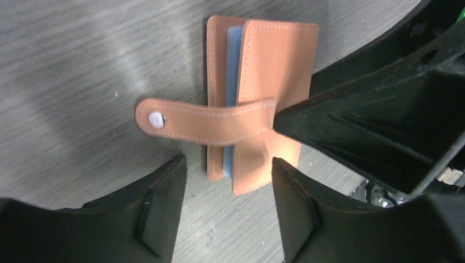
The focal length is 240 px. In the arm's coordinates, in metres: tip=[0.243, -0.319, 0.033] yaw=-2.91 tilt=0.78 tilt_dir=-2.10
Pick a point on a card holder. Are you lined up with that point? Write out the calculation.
Card holder: pixel (278, 49)
Spot straight below the gripper: (227, 161)
Error right in the picture ≈ 0.024 m
Error up in the picture ≈ 0.067 m
Picture right, in the arm's axes = (cos(yaw), sin(yaw)) = (cos(-2.91), sin(-2.91)) = (-0.973, -0.230)
Picture up, in the arm's axes = (-sin(yaw), cos(yaw)) = (0.230, -0.973)
Move = error right × picture right + error up × picture up = 0.024 × (-0.973, -0.230) + 0.067 × (0.230, -0.973) = (-0.008, -0.071) m
Goal = tip + move = (0.243, -0.319) + (-0.008, -0.071) = (0.235, -0.390) m
Length of the move = √((-0.008)² + (-0.071)²) = 0.071 m
Lined up (within 0.02 m)? 0.071 ≥ 0.02, so no
